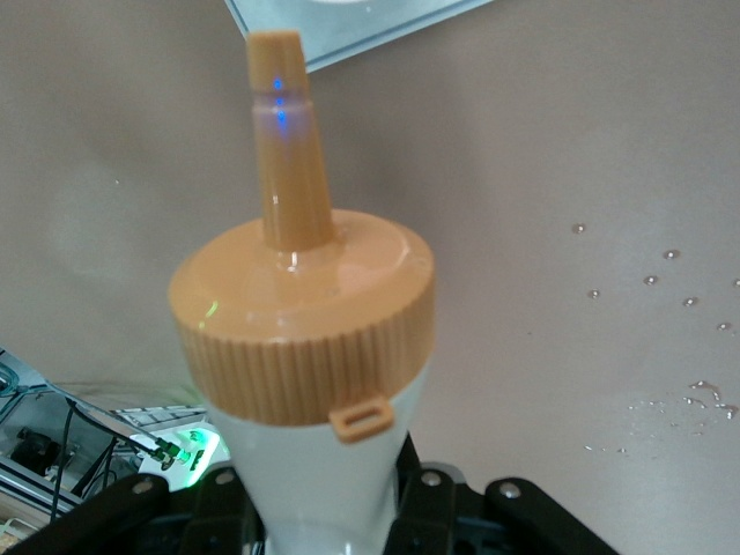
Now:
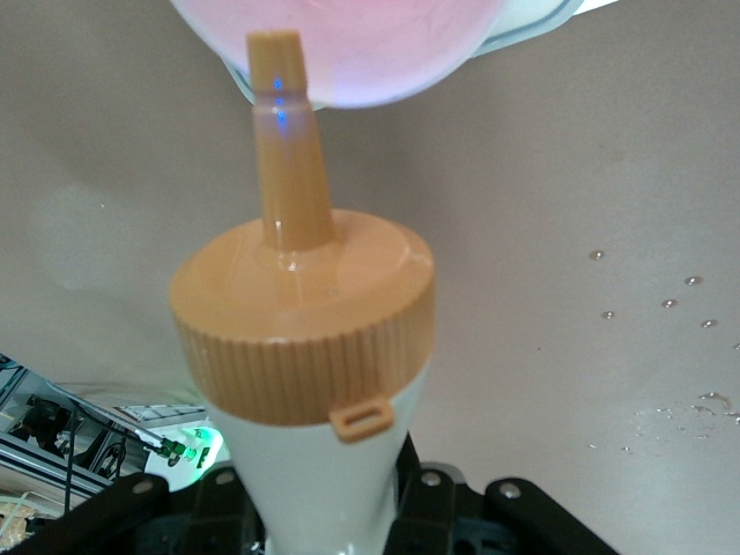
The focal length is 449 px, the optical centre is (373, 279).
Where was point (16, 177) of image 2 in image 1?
[37, 155]
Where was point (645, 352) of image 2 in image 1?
[633, 335]
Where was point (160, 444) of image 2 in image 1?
[155, 445]
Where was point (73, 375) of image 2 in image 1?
[72, 373]
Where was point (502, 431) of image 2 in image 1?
[497, 431]
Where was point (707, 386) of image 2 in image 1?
[695, 374]
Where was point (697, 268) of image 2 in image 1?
[674, 241]
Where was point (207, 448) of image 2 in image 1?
[202, 450]
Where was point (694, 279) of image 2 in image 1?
[672, 253]
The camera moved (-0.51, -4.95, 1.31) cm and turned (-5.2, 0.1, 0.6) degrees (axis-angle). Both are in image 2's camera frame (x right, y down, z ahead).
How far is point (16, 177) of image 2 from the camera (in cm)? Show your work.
In image 1: (37, 155)
Lens distortion: small
Corrected for the turn = (37, 155) rotated by (5.2, -0.1, -0.6) degrees = (24, 113)
Disparity in y = 113 − 177 = -64 px
Pixels from centre = 113 − 279 = -166 px
Depth = (focal length × move down − pixels from centre × move ahead) ÷ disparity = (449 × (-4.95) − (-166) × 1.31) ÷ (-64) = (-2222.55 − (-217.46)) ÷ (-64) = -2005.09 ÷ (-64) = 31.3 cm
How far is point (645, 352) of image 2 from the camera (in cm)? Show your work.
In image 1: (633, 335)
Lens distortion: small
Corrected for the turn = (633, 335) rotated by (5.2, -0.1, -0.6) degrees = (631, 291)
Disparity in y = 291 − 352 = -61 px
Pixels from centre = 291 − 279 = 12 px
Depth = (focal length × move down − pixels from centre × move ahead) ÷ disparity = (449 × (-4.95) − 12 × 1.31) ÷ (-61) = (-2222.55 − 15.72) ÷ (-61) = -2238.27 ÷ (-61) = 36.7 cm
